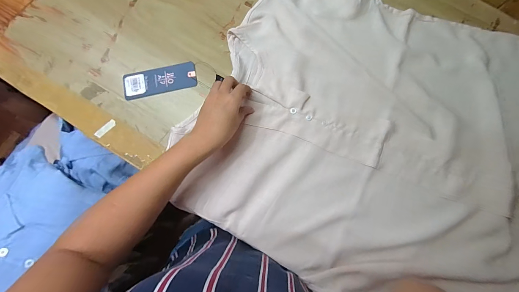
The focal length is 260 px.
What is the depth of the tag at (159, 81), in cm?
43.5
